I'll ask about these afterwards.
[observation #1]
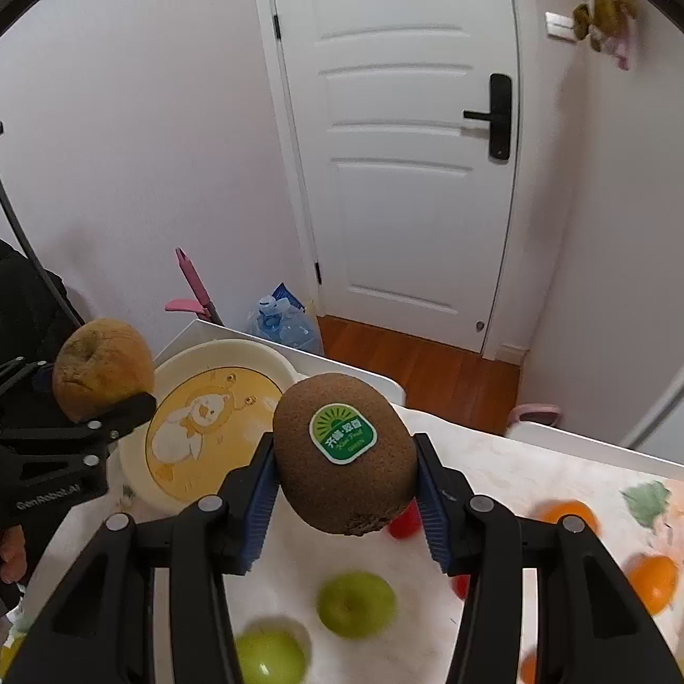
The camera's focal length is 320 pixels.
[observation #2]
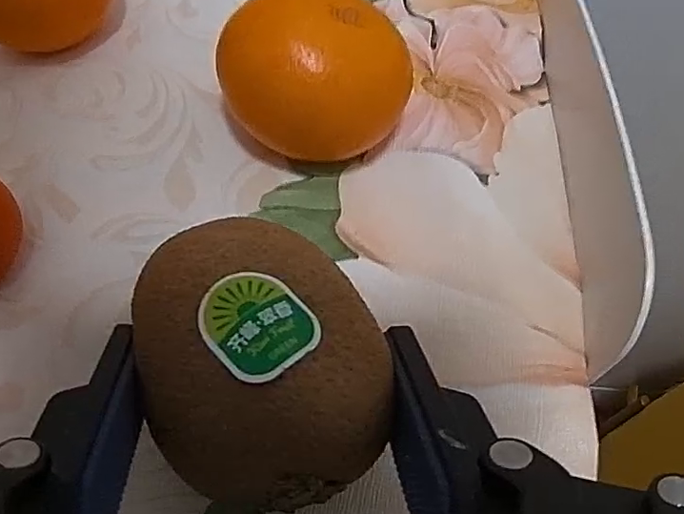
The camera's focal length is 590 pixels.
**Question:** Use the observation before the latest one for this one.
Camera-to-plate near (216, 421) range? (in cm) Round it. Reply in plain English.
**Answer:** 31 cm or so.

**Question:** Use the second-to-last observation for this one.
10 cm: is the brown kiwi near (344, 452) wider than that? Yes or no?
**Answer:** No

